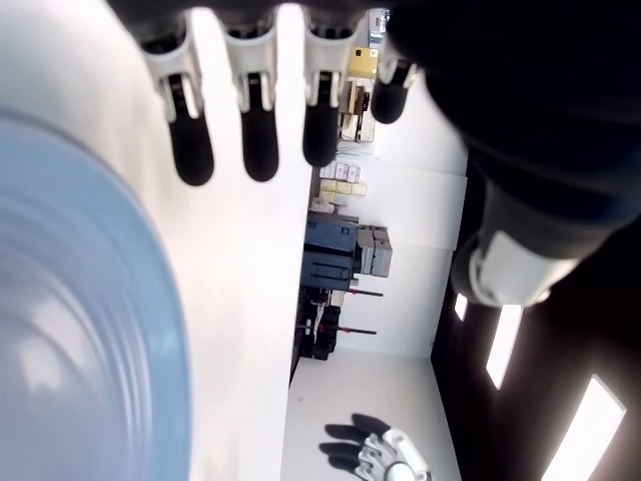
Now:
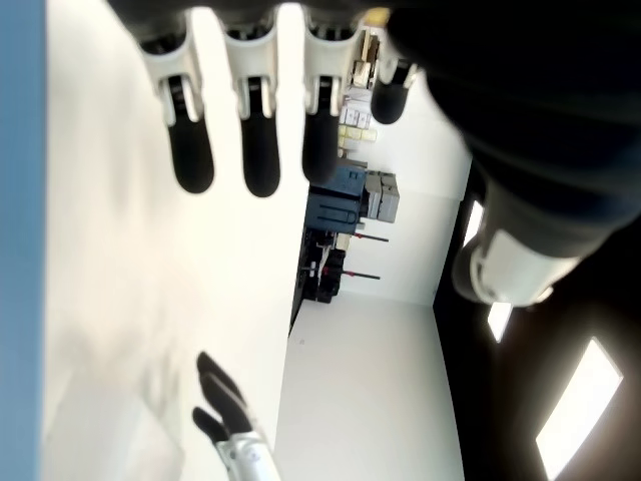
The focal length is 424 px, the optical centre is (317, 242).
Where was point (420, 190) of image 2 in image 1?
[412, 243]
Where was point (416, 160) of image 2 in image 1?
[407, 213]
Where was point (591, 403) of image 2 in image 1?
[595, 439]
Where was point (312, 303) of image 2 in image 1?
[309, 360]
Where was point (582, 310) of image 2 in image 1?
[581, 349]
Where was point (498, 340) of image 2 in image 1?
[497, 387]
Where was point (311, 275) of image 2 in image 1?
[307, 332]
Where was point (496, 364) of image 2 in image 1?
[496, 411]
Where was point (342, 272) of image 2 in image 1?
[337, 328]
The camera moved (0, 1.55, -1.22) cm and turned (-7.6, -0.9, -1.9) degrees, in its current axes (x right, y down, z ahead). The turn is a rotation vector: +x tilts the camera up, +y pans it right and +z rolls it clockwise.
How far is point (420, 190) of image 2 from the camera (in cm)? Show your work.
Same point in image 1: (412, 243)
Lens distortion: small
Corrected for the turn = (412, 243) rotated by (7.6, 0.9, 1.9) degrees = (421, 190)
Parallax in x = 421 − 420 = 1 px, too small to triangulate
Depth by eye ≈ 464.9 cm
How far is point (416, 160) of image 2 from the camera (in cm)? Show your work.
Same point in image 1: (407, 213)
Lens distortion: small
Corrected for the turn = (407, 213) rotated by (7.6, 0.9, 1.9) degrees = (418, 159)
Parallax in x = 418 − 416 = 2 px, too small to triangulate
Depth by eye ≈ 452.0 cm
